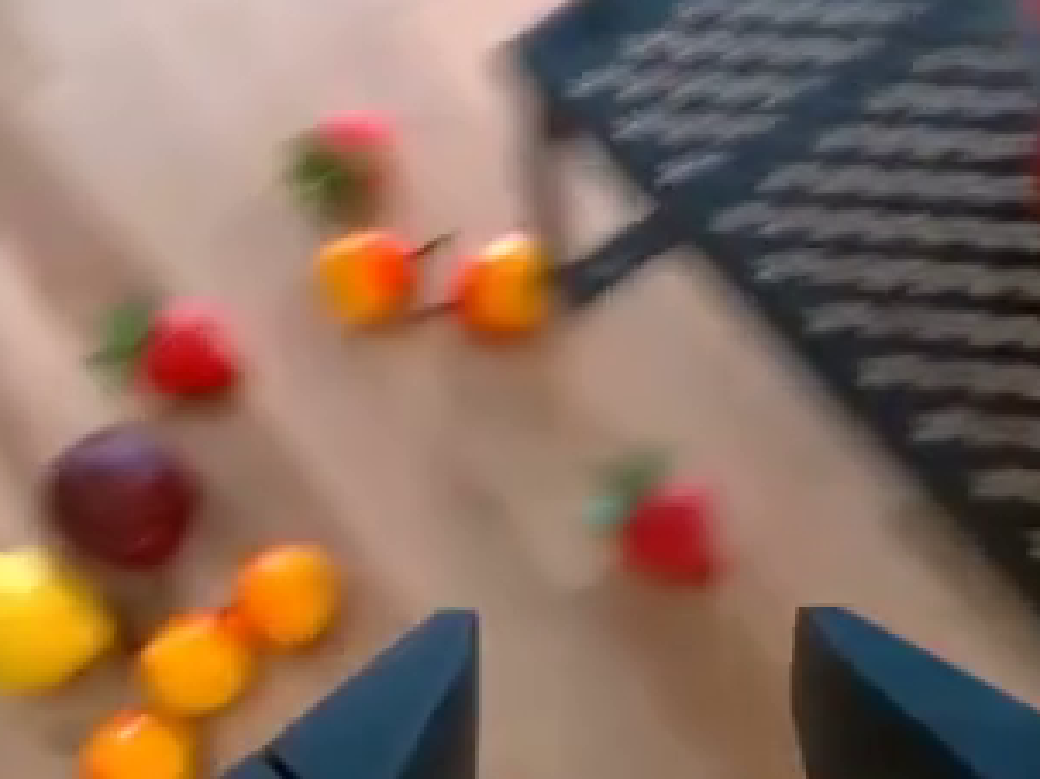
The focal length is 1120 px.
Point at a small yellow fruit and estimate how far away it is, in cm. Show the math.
Pixel: (194, 663)
Opposite edges: (147, 688), (242, 641)
Apparent size = √((242 − 147)² + (688 − 641)²) = 106 px
Physical size ≈ 3.1 cm
Depth = focal length × physical size ÷ apparent size = 1120 × 3.1 ÷ 106 = 32.8 cm
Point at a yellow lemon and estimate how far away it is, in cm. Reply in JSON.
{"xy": [25, 625], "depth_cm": 33.9}
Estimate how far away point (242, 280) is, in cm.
41.1
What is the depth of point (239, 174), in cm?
42.6
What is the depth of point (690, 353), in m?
0.383
